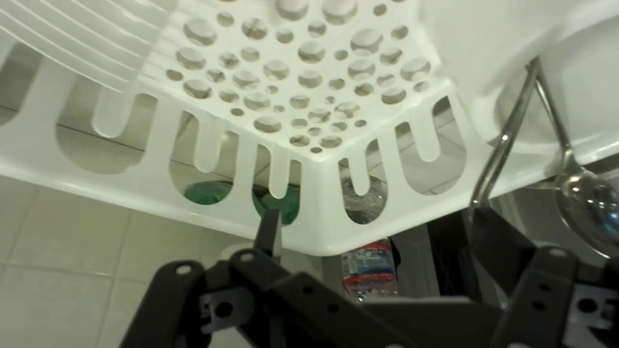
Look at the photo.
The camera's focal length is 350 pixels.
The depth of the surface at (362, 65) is 0.297 meters.
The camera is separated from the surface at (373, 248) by 0.420 meters.
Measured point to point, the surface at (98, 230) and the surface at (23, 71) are 0.264 meters apart.
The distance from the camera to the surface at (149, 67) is 0.282 meters.
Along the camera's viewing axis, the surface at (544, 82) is 0.236 meters out.
